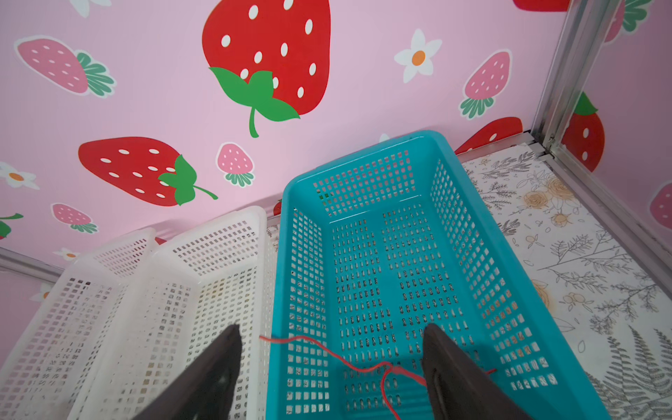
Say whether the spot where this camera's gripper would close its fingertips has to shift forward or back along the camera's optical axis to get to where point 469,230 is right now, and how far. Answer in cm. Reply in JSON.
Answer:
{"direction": "forward", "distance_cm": 18.5}

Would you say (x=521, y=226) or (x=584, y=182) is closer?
(x=521, y=226)

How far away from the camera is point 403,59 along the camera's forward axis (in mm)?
334

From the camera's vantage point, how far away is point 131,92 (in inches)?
13.47

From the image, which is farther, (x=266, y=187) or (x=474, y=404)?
(x=266, y=187)

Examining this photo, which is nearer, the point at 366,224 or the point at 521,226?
the point at 521,226

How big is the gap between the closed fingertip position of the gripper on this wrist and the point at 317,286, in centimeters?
27.6

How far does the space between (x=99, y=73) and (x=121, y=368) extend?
0.394 metres

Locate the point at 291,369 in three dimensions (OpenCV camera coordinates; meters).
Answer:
(-0.044, 0.169, 0.258)

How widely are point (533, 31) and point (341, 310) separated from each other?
0.453 meters

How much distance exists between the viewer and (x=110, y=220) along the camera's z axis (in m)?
0.530

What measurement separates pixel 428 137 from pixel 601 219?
24.2 cm

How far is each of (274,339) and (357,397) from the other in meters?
0.131

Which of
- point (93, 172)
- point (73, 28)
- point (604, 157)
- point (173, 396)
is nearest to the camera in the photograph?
point (173, 396)

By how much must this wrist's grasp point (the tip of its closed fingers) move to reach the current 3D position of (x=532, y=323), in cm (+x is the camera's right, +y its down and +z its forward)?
(16.7, 4.1, 9.9)

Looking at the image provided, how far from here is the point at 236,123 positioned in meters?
0.387

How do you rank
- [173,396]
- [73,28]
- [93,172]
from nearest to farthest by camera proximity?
[173,396] → [73,28] → [93,172]

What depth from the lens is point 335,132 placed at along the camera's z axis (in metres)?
0.410

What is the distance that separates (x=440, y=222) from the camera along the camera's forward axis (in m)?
0.363

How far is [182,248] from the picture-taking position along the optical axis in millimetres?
444

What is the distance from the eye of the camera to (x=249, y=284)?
0.447m

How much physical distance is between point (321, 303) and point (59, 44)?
466 millimetres

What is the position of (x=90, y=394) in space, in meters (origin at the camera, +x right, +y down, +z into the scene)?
(-0.320, 0.236, 0.311)

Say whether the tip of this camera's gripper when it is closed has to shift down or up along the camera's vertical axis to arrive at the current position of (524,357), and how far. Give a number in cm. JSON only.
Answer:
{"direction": "down", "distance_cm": 8.0}

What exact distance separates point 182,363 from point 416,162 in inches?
19.95

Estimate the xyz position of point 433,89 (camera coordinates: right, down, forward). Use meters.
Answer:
(0.158, -0.168, 0.367)

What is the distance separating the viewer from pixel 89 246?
1.945 feet
